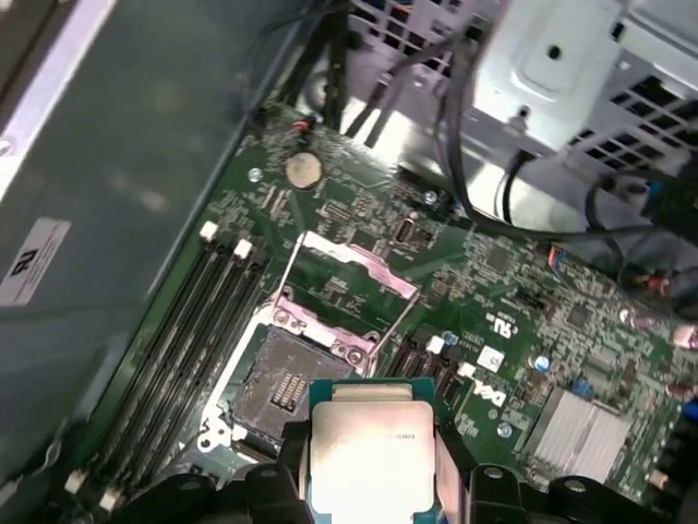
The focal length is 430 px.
The camera's distance to the point at [627, 59] comes out to 18.0 cm.
Taking the point at [405, 481] as the reference, the point at [137, 323] is farther away by 9.0 cm.
The point at [163, 320] is at a depth of 23.9 cm.
The point at [225, 299] has a depth from the camera of 24.1 cm.
Seen from the camera, the point at [333, 123] lies at a depth of 26.0 cm.
In this image, the depth of the point at [278, 287] is roughly 24.4 cm.
